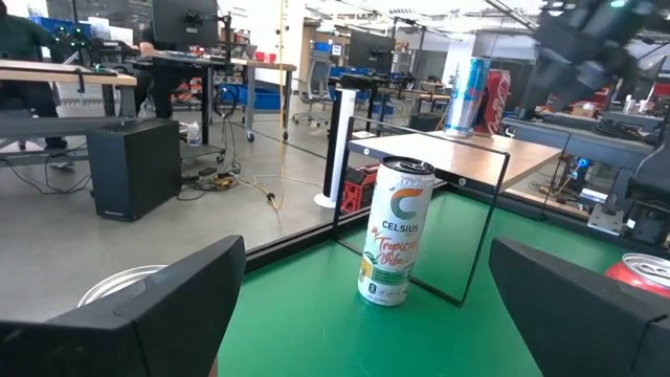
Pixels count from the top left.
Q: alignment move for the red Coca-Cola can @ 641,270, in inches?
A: 9.3 inches to the right and 3.9 inches down, then it's aligned.
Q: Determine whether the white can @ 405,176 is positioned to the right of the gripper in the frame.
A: yes
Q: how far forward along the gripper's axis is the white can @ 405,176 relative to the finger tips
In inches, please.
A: About 8.0 inches, forward only.
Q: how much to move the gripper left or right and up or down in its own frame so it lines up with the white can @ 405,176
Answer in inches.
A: The alignment correction needed for the white can @ 405,176 in the gripper frame is 2.0 inches to the right and 1.5 inches down.
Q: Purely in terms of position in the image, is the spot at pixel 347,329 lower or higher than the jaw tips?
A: The spot at pixel 347,329 is lower in the image.
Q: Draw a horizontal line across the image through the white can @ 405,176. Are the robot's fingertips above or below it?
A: The robot's fingertips appear below the white can @ 405,176 in the image.
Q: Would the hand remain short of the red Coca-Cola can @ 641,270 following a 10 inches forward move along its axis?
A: no
